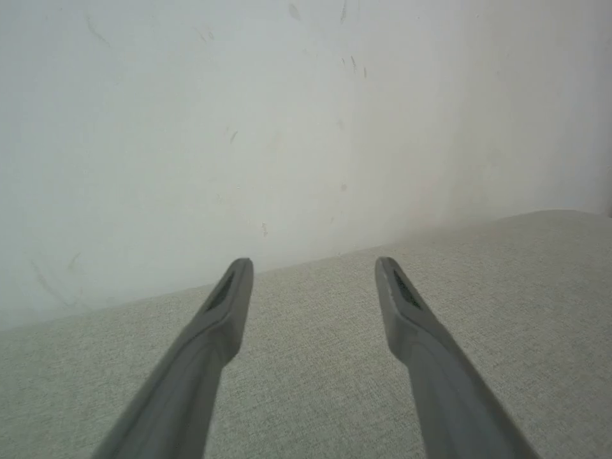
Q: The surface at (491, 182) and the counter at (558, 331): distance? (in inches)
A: Around 17.1 in
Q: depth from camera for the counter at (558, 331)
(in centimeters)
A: Around 21.4 cm
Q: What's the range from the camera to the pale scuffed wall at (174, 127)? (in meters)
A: Around 0.346 m
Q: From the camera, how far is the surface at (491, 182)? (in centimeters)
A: Around 57.6 cm
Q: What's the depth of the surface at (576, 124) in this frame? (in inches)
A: Around 23.9 in
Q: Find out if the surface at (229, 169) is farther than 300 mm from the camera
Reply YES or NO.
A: YES
